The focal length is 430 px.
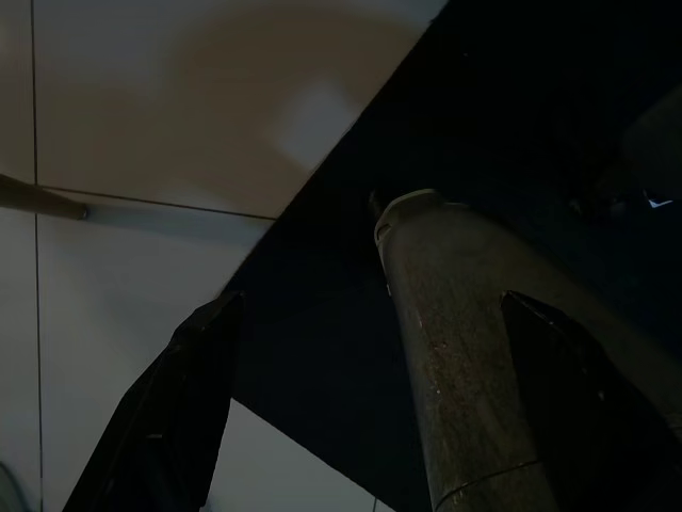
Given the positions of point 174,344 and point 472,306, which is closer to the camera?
point 174,344

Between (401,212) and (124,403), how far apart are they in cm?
19.1

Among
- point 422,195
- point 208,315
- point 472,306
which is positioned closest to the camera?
point 208,315

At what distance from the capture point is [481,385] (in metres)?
0.106

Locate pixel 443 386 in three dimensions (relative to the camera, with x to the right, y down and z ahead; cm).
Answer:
(2.7, 3.3, 11.1)

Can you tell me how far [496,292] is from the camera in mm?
129

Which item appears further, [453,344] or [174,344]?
[453,344]

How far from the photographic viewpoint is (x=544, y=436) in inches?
3.47

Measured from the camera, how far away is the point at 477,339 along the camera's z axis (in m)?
0.117

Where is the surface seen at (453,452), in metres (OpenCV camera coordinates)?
(0.026, 0.045, 0.099)

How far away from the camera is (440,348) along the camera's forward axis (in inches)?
4.74

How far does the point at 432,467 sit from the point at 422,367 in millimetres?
27

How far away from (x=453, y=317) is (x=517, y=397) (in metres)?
0.031

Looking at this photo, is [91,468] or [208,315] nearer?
[91,468]

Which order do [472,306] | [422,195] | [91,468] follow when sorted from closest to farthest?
1. [91,468]
2. [472,306]
3. [422,195]

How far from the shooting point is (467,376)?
0.110 meters

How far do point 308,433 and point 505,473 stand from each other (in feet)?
1.338

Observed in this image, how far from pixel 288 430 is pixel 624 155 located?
414 millimetres

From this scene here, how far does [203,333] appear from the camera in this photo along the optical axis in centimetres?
8.3

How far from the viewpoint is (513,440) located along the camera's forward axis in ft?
0.311

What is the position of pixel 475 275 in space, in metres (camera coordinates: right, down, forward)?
(0.045, 0.005, 0.139)

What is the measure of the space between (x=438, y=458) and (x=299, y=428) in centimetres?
39.5

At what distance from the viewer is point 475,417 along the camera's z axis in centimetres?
10.1
